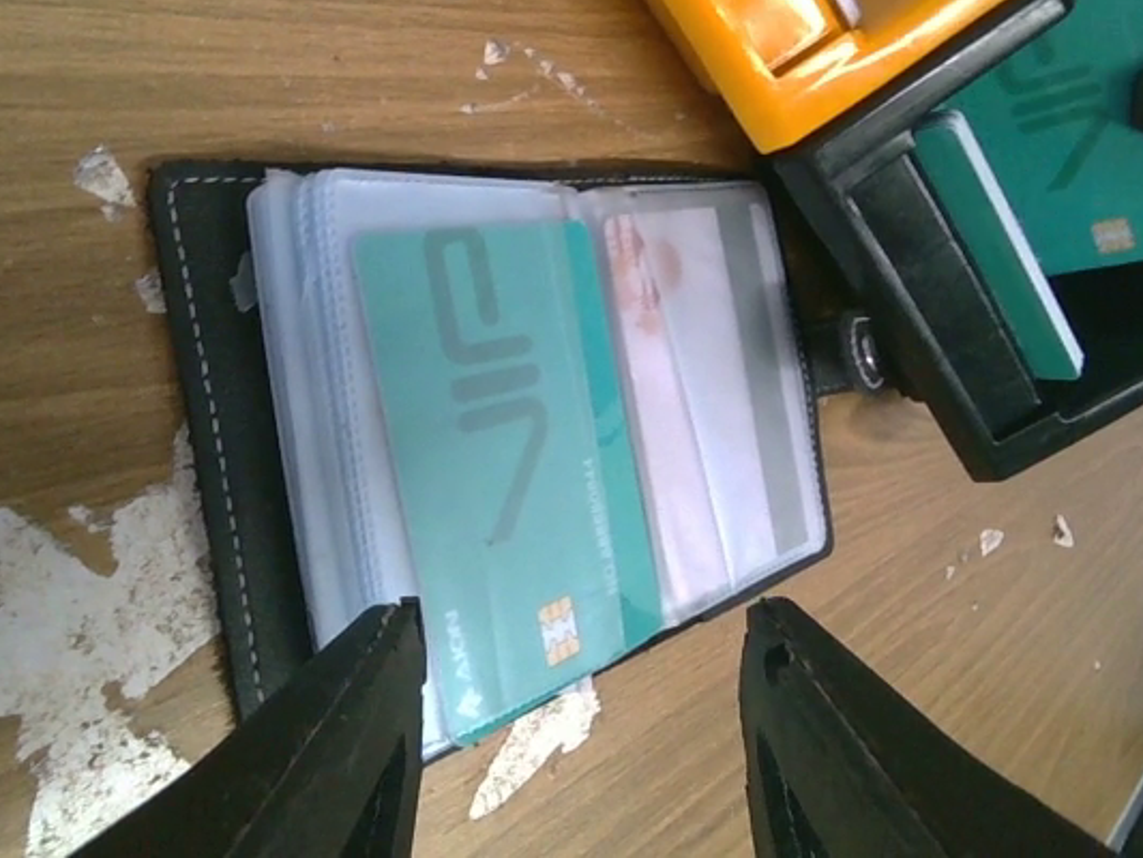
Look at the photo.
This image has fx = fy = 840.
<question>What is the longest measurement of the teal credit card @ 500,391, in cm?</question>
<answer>Approximately 8.4cm</answer>
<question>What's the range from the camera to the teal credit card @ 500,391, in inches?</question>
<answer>Approximately 5.9in</answer>
